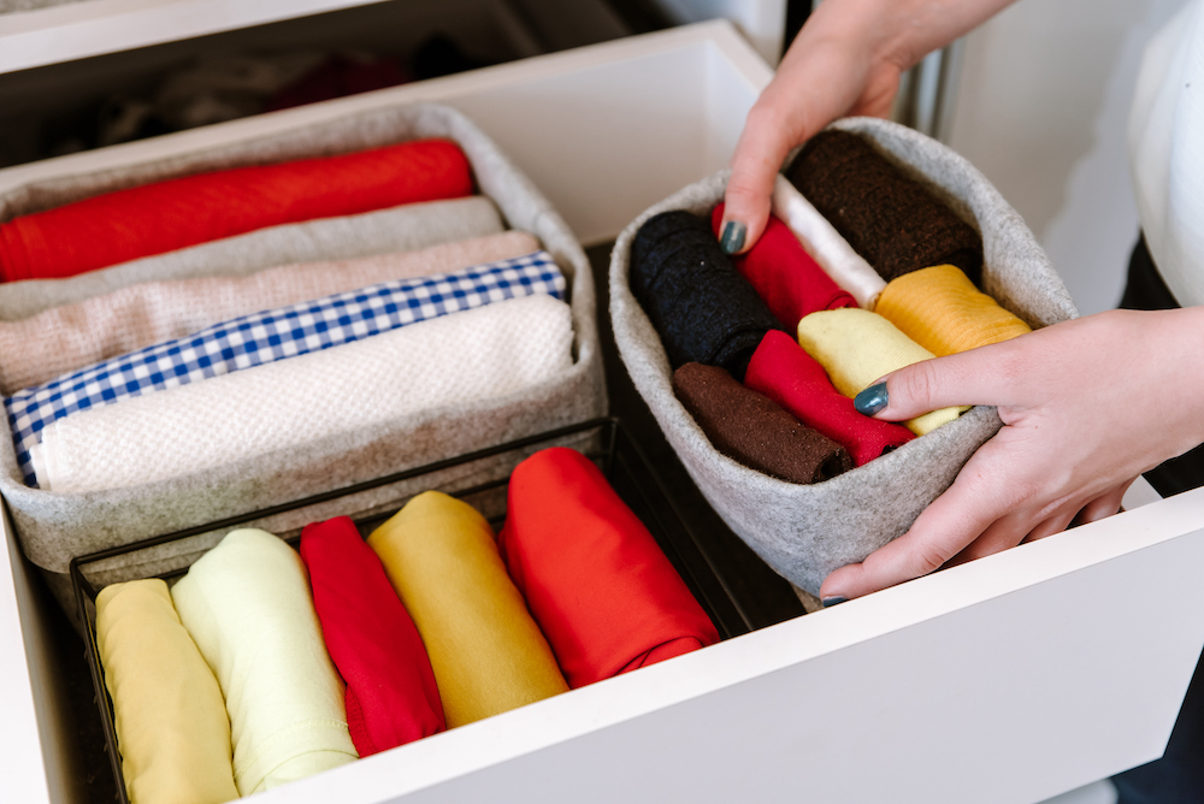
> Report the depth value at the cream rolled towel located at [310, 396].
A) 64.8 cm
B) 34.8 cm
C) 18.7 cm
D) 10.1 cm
A)
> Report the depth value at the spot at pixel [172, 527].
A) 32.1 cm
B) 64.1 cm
B)
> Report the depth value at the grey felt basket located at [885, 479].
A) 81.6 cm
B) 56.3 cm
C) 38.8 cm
B)
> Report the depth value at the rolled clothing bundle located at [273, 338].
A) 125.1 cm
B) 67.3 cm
B)
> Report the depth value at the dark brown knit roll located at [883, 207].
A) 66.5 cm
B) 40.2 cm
A)
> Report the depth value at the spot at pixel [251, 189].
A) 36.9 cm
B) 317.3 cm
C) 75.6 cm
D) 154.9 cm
C)
